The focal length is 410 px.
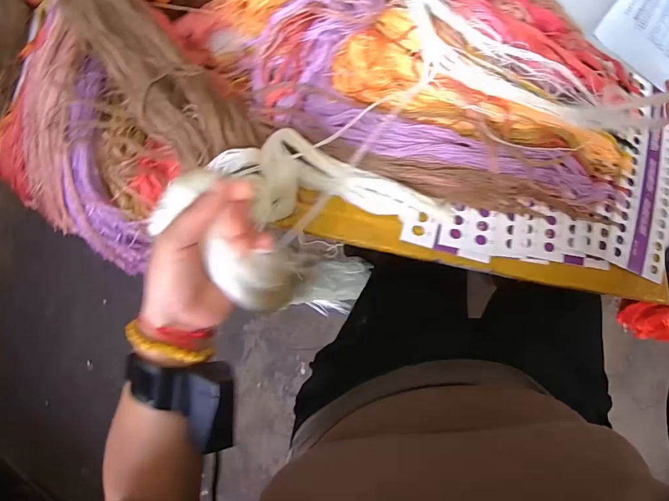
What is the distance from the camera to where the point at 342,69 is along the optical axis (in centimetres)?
36.8

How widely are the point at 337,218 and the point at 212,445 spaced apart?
231 millimetres

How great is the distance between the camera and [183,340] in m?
0.271

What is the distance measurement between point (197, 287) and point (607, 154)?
0.398 metres

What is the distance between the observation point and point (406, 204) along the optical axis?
1.203ft

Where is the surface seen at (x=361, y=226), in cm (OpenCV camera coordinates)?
(2.5, -2.2, 37.6)

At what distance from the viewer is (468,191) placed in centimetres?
35.7

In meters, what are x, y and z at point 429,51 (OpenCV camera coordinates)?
(0.086, -0.191, 0.347)

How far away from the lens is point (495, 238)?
357mm

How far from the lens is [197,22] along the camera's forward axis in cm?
41.6

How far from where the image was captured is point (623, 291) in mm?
338

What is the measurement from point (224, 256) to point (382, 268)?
1.151 ft

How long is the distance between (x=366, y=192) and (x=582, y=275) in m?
0.229

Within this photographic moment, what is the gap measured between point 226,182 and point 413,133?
193 millimetres

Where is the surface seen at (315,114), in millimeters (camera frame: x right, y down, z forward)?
(-21, -134, 388)

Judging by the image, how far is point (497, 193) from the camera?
1.165 feet

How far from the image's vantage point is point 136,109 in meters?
0.346
